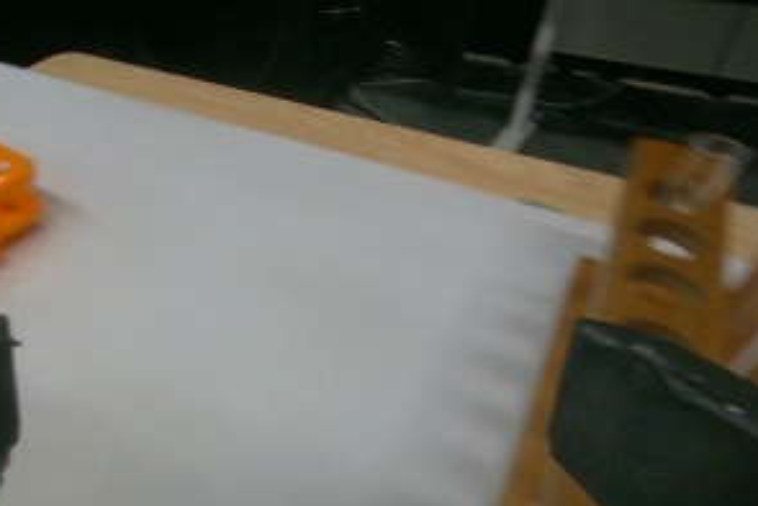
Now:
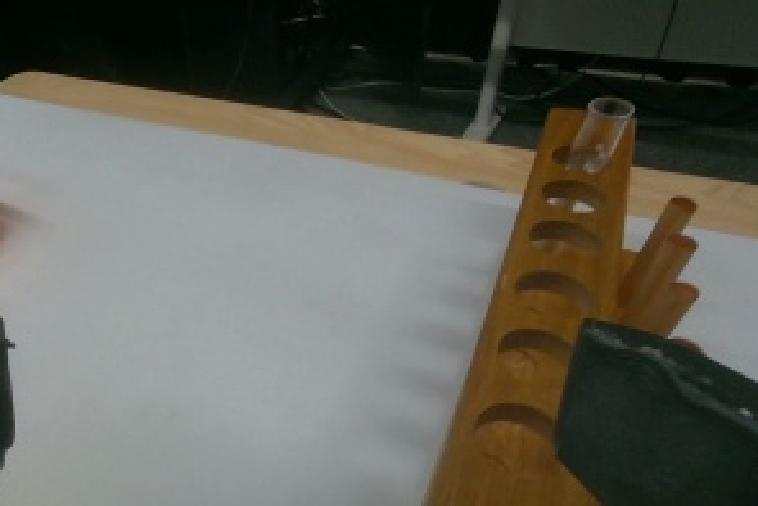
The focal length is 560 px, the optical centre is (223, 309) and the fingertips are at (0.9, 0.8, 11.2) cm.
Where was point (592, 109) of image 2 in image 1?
[694, 145]
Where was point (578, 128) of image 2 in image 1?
[673, 164]
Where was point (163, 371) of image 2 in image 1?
[208, 380]
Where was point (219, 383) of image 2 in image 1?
[267, 398]
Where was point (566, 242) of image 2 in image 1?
[661, 286]
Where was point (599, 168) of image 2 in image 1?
[697, 208]
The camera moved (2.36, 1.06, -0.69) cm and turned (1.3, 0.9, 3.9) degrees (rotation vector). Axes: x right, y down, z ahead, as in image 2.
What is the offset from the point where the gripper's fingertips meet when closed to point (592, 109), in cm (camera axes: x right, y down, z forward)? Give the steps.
Match in image 1: (694, 145)
Lens distortion: small
Corrected for the turn = (694, 145) rotated by (-1.3, -0.9, -3.9) degrees = (665, 130)
Parallax in x = 665 - 592 = 73 px
Pixels from centre = 665 - 223 = 442 px
Depth = (focal length × move right - pixels from centre × move ahead) / parallax = (560 × 2.36 - 442 × (-0.69)) / 73 = (1321.6 - (-304.98)) / 73 = 1626.58 / 73 = 22.3 cm
Right of the camera ≈ 14.9 cm
Down from the camera ≈ -8.0 cm
From the fingertips = (right, down, depth) - fingertips = (14.9, -8.0, 22.3) - (0.9, 0.8, 11.2) = (14.0, -8.8, 11.1) cm
Between the fingers? no
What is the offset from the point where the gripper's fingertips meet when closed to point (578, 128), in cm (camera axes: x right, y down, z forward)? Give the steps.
Match in image 1: (673, 164)
Lens distortion: small
Corrected for the turn = (673, 164) rotated by (-1.3, -0.9, -3.9) degrees = (646, 150)
Parallax in x = 646 - 578 = 68 px
Pixels from centre = 646 - 223 = 423 px
Depth = (focal length × move right - pixels from centre × move ahead) / parallax = (560 × 2.36 - 423 × (-0.69)) / 68 = (1321.6 - (-291.87)) / 68 = 1613.47 / 68 = 23.7 cm
Right of the camera ≈ 15.2 cm
Down from the camera ≈ -7.7 cm
From the fingertips = (right, down, depth) - fingertips = (15.2, -7.7, 23.7) - (0.9, 0.8, 11.2) = (14.3, -8.5, 12.5) cm
Between the fingers? no
